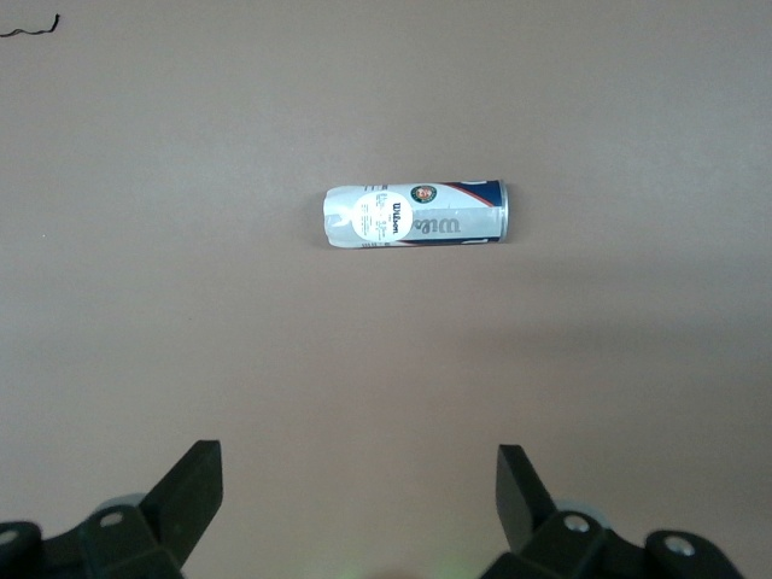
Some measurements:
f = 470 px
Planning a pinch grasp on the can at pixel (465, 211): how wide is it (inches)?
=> I'd put it at 2.8 in.
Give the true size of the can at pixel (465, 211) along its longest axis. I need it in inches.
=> Approximately 8.2 in.
